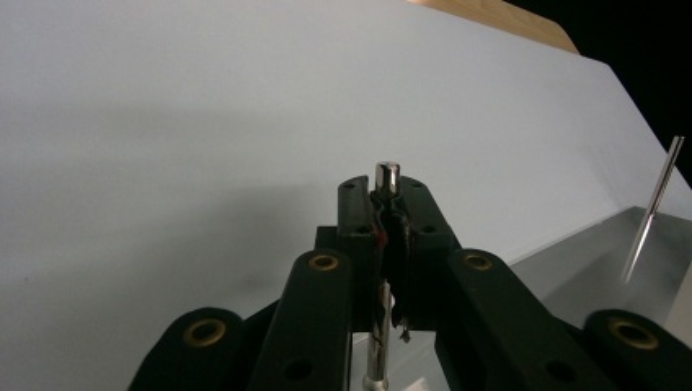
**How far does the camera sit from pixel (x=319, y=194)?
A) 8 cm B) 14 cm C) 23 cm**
B

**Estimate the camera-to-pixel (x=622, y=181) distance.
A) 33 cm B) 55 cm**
A

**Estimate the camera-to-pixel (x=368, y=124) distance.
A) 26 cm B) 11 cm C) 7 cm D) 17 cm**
D

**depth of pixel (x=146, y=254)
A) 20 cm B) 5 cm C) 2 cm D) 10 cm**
D

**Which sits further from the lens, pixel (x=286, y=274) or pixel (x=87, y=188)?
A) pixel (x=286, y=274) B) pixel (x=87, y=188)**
A

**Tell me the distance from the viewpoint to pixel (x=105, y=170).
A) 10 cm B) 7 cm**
A

